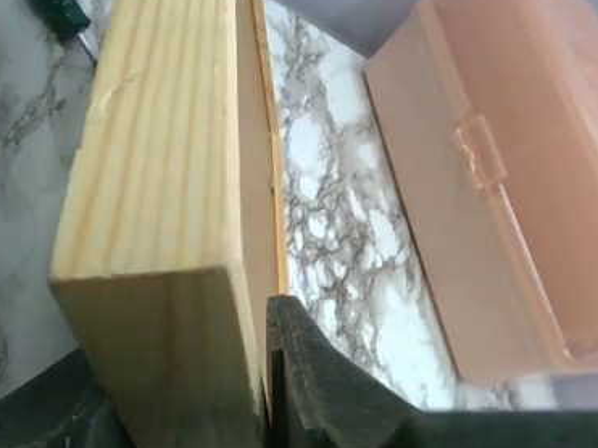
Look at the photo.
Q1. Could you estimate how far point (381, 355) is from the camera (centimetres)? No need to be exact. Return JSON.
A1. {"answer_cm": 58}

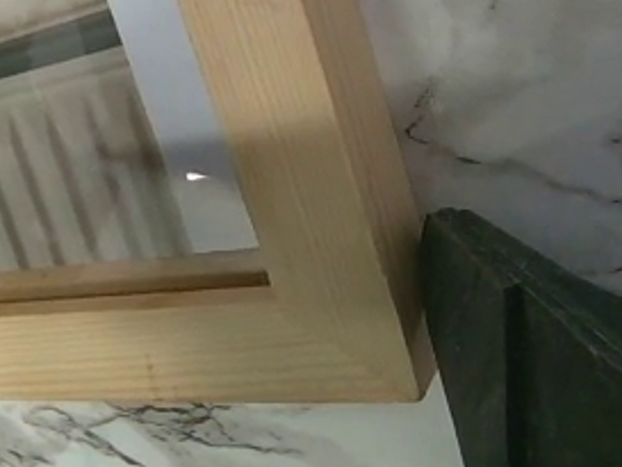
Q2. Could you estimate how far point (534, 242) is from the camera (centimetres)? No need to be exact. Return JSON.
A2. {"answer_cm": 15}

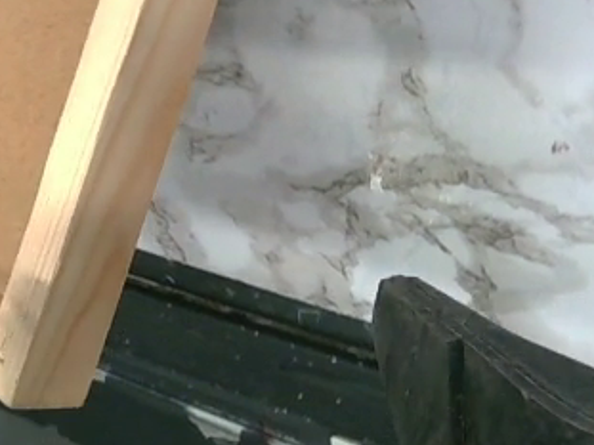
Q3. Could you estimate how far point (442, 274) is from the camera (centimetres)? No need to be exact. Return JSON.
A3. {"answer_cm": 37}

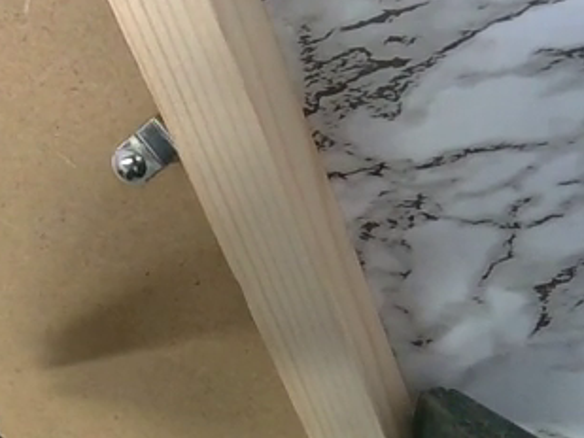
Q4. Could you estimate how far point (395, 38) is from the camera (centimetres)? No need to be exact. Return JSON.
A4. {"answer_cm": 12}

